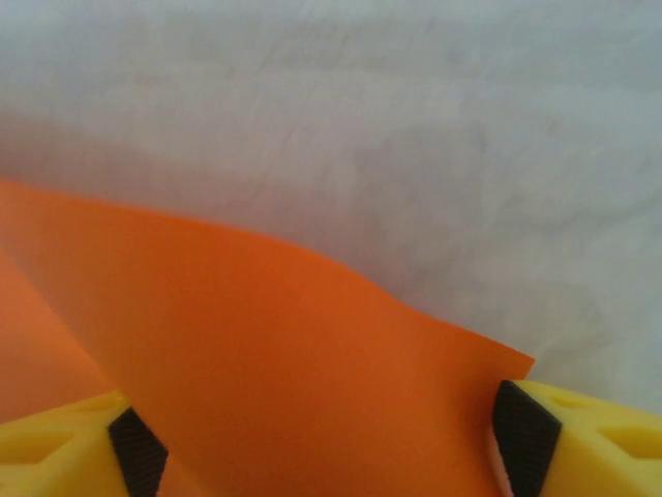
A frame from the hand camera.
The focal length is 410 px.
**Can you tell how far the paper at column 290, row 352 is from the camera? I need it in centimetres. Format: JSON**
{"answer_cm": 8.7}

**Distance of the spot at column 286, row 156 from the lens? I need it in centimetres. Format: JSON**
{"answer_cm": 9.2}

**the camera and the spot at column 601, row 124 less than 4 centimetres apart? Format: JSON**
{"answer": false}

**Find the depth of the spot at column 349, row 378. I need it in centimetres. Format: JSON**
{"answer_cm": 8.8}

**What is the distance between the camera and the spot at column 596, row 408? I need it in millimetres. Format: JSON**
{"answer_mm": 74}

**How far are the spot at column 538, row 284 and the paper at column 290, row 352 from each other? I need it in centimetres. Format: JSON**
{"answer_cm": 5.5}

